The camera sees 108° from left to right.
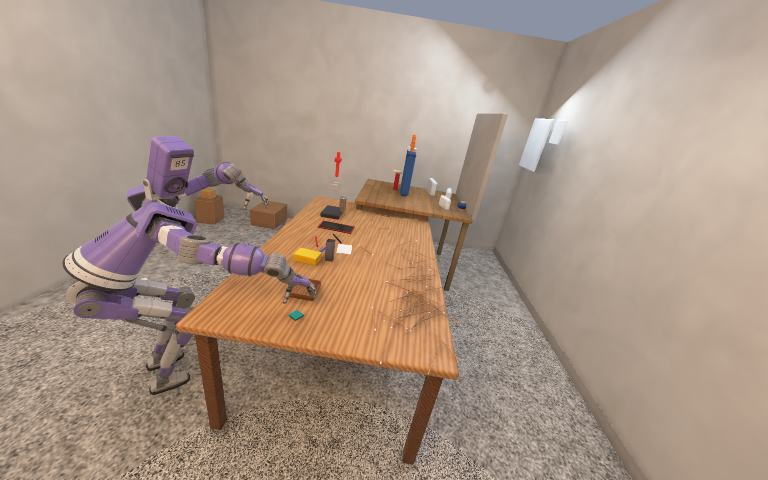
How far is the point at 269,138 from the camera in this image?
3.662 meters

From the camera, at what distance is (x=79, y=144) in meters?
2.161

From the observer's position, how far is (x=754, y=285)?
1.180 m

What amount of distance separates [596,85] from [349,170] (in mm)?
2677

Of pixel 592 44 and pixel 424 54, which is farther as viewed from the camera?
pixel 424 54

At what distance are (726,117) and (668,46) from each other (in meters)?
0.743

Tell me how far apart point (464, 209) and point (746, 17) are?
1.922 m

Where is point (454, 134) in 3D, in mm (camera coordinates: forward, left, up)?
(3471, -870, 1302)

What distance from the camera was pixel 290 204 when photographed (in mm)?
4015

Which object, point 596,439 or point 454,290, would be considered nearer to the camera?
point 596,439

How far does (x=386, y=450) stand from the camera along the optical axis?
58.15 inches

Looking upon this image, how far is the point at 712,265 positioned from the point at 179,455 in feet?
8.791

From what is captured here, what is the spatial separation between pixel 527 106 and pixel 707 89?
1938 millimetres

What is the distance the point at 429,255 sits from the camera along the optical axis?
200.5 cm

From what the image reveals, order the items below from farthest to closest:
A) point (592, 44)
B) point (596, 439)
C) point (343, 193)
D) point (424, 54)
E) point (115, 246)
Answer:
1. point (343, 193)
2. point (424, 54)
3. point (592, 44)
4. point (596, 439)
5. point (115, 246)

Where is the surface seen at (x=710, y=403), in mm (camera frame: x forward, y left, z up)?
(1259, -1461, -732)

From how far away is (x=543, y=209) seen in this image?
2.917 metres

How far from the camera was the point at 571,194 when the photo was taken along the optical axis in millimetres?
2500

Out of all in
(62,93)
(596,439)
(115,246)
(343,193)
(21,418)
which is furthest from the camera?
(343,193)

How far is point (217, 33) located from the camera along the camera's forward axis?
322.7 cm

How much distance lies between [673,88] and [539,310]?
1.884 meters

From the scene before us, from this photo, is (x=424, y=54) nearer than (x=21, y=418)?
No

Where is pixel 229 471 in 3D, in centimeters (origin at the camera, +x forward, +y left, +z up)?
(129.6, 71.1, -106.6)
